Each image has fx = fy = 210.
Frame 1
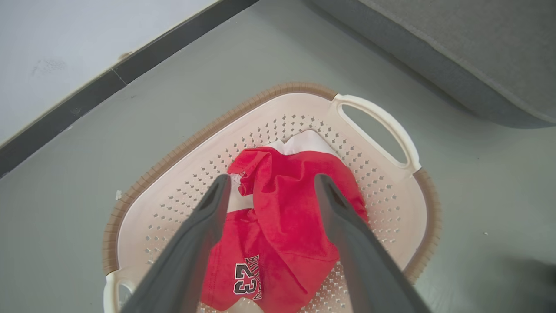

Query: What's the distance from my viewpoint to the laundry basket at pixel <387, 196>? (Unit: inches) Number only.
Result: 9.0
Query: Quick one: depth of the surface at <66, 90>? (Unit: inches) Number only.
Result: 14.5
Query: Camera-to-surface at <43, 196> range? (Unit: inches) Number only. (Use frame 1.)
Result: 13.8
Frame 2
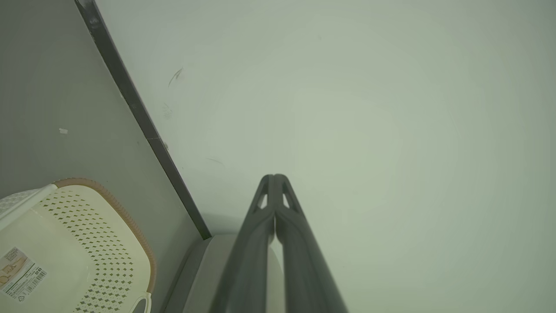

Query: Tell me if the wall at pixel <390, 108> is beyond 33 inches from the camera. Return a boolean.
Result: false
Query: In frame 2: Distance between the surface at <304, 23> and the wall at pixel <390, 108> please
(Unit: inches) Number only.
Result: 11.3
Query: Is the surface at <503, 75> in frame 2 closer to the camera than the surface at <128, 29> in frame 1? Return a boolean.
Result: false
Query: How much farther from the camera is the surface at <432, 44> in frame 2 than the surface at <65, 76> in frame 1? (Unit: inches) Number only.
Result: 3.0
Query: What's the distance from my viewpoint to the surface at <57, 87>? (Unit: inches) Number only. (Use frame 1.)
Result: 14.0
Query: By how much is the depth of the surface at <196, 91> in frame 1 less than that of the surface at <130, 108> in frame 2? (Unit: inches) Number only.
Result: 5.8
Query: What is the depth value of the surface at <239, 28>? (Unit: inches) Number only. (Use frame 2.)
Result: 18.0
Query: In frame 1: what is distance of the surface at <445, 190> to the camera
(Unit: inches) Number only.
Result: 12.8
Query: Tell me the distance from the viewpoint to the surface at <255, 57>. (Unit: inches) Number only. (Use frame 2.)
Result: 19.1
